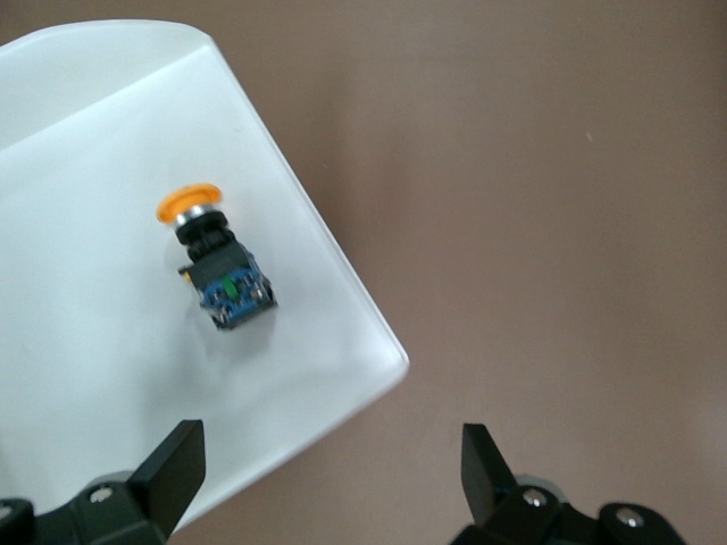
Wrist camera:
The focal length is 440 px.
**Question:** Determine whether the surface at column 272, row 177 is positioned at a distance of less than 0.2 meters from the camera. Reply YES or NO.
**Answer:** NO.

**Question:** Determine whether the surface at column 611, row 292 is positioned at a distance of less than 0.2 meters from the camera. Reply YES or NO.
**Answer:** NO.

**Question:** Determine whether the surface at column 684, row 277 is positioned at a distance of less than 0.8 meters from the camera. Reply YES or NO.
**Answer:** YES.

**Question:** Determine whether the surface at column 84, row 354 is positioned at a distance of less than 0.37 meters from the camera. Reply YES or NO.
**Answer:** YES.

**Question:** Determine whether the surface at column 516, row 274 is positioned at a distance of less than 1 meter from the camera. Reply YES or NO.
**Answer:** YES.

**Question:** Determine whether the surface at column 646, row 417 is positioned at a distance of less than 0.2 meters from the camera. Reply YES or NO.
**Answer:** NO.

